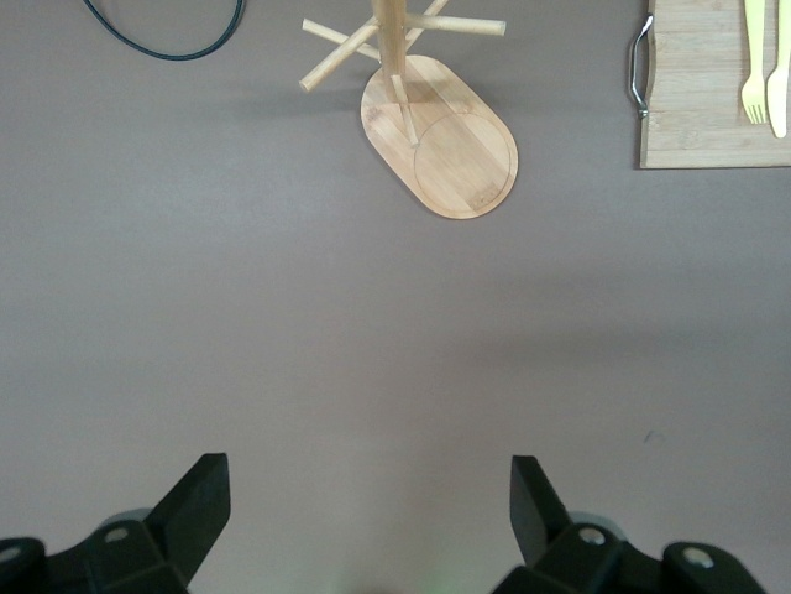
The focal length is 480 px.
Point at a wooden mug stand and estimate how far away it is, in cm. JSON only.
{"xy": [449, 147], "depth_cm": 58.9}
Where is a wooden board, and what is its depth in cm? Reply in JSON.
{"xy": [460, 172], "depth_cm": 59.4}
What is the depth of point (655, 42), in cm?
56.2
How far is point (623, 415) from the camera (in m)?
0.652
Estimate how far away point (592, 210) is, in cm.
61.0
